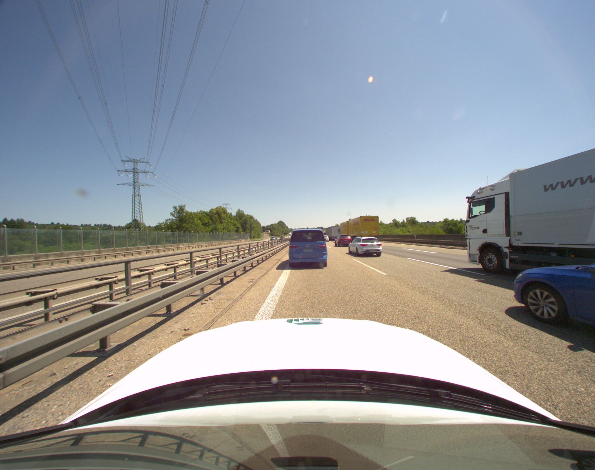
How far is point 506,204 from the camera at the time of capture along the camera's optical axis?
26.5ft

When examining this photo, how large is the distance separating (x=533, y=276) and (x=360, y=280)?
4195 mm

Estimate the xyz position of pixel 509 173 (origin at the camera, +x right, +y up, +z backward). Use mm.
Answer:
(7214, 2067, -7730)

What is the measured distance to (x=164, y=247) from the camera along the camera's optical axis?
37927 millimetres

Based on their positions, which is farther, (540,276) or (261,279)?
(261,279)

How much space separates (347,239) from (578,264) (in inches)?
984

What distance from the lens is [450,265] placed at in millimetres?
10716

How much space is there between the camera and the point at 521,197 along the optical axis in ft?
24.5

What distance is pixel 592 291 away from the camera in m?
3.13

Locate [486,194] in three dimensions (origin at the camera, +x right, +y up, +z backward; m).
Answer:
(7.43, 1.58, -8.96)

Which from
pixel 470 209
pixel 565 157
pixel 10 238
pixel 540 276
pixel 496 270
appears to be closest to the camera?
pixel 540 276

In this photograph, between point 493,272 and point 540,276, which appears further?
point 493,272

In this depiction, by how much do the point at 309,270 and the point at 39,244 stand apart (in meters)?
26.3

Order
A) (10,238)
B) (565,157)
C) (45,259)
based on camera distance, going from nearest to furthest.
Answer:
(565,157) < (10,238) < (45,259)

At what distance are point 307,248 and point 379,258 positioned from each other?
6367 millimetres

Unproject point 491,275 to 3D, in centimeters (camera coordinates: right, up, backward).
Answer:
(689, -149, -809)

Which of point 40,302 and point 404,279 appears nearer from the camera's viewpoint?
point 40,302

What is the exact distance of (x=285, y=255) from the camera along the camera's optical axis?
17508 mm

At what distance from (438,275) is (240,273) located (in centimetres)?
742

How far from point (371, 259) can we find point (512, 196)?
7205mm

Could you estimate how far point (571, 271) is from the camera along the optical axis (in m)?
3.45

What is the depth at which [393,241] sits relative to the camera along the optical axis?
1628 inches

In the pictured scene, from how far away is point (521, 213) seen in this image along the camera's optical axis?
744 centimetres
